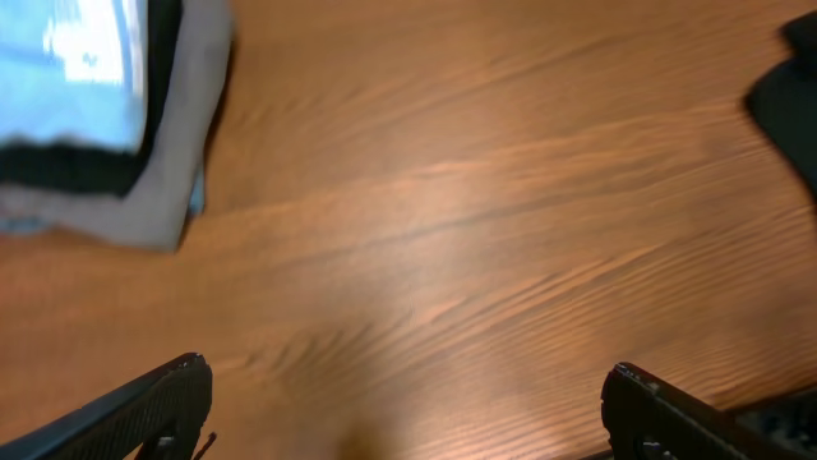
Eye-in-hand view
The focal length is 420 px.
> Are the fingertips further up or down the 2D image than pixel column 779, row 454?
up
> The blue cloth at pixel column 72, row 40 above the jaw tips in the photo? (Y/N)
Y
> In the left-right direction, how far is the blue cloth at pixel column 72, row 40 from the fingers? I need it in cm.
29.2 centimetres left
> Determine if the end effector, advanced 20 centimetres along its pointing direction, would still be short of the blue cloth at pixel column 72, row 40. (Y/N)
Y
